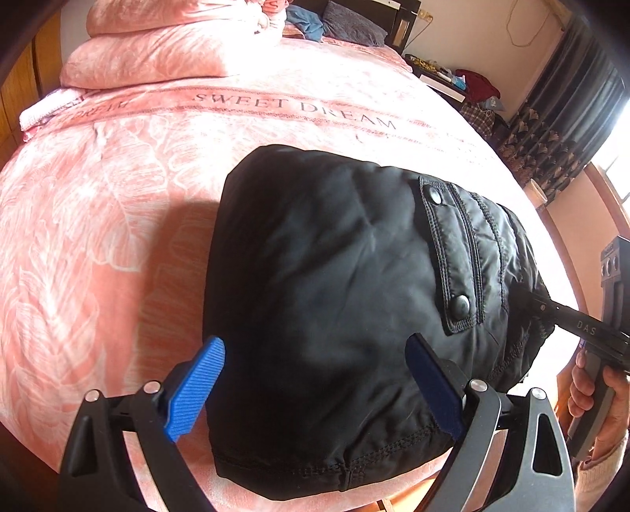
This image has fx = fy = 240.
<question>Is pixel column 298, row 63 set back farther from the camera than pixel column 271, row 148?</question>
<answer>Yes</answer>
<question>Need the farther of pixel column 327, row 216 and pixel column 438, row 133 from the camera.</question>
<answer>Pixel column 438, row 133</answer>
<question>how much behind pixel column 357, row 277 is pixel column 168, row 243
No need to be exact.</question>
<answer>Approximately 0.07 metres</answer>
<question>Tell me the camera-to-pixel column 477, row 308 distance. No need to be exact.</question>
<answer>Approximately 0.15 metres</answer>
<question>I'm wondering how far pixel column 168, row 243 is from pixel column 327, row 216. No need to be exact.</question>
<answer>Approximately 0.16 metres</answer>
